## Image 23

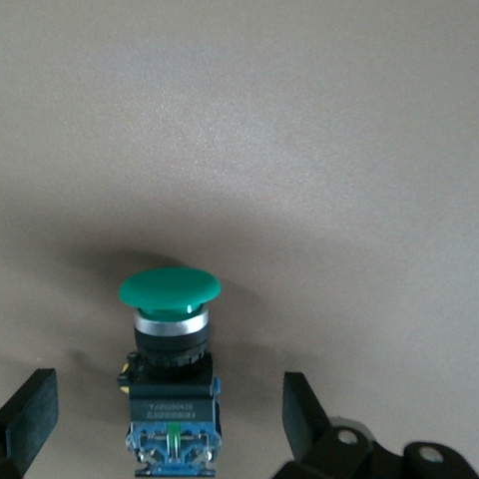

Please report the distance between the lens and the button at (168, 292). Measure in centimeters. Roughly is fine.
14
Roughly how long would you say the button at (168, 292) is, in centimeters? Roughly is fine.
4
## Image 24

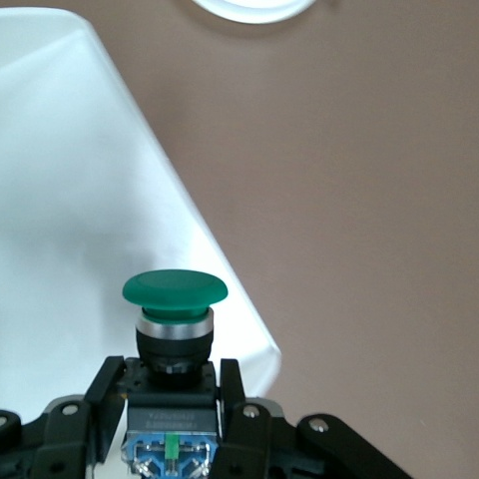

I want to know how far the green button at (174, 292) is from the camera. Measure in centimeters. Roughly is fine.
14
